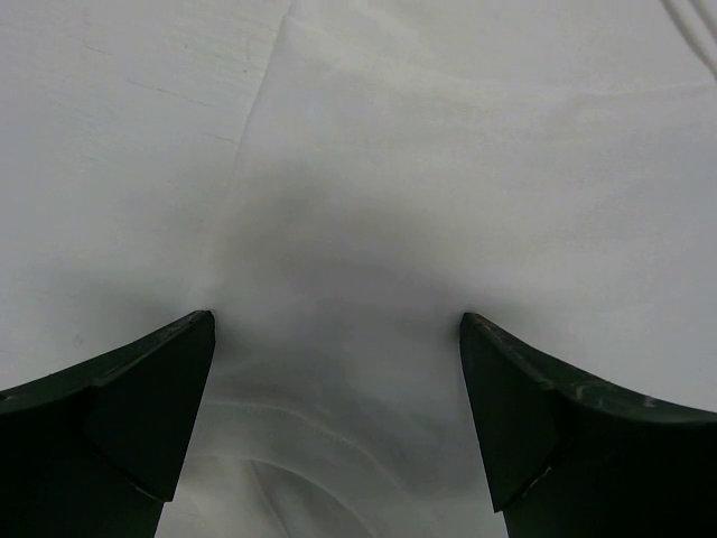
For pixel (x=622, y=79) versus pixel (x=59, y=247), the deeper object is pixel (x=59, y=247).
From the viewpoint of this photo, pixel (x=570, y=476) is 0.073 m away.
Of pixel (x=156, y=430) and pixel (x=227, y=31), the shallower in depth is pixel (x=156, y=430).
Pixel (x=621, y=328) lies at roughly 0.139 m from the camera.
